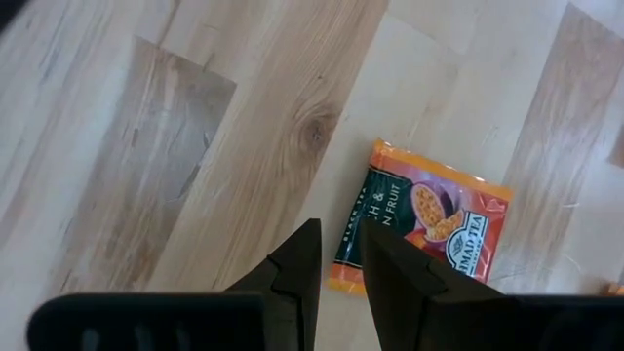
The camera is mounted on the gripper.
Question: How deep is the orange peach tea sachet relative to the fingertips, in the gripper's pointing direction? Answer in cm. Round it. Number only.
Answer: 3

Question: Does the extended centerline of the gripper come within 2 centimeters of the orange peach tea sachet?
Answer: No

